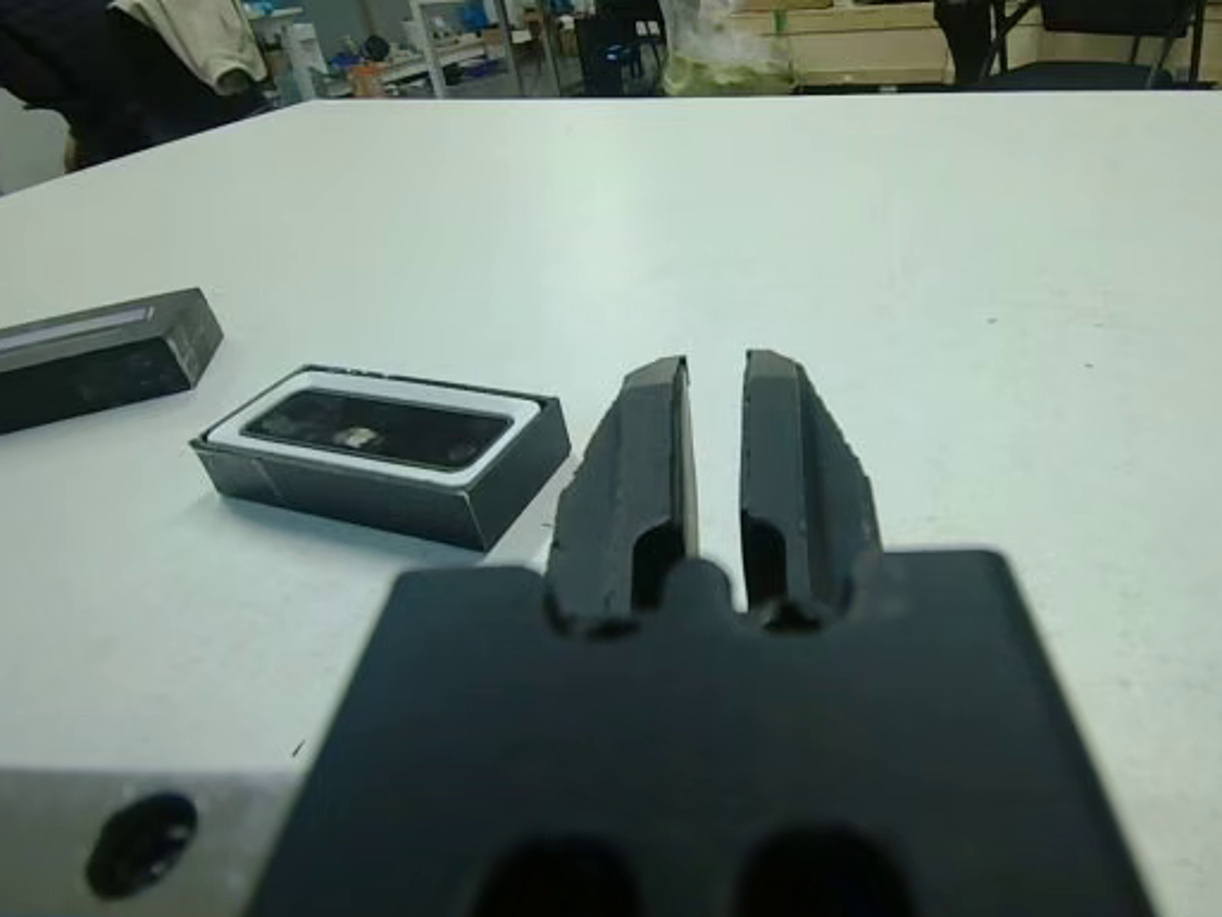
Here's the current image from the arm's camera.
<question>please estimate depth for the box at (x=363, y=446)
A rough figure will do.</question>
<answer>21 centimeters</answer>
